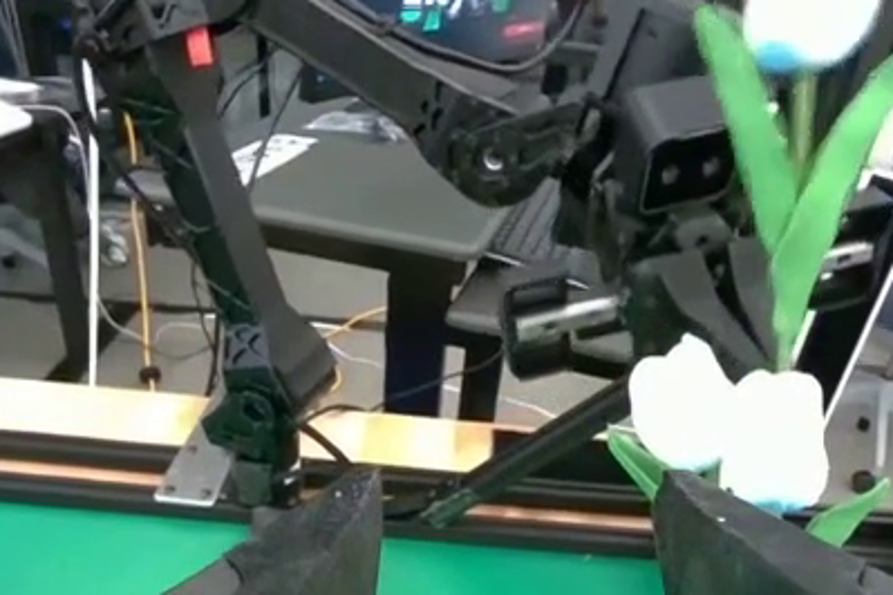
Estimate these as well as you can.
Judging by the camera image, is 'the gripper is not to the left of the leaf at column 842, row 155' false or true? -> false
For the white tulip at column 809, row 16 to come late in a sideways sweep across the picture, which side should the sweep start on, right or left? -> left
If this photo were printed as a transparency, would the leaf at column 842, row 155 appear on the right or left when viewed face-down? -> left
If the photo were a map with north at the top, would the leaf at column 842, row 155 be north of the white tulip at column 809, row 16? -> no
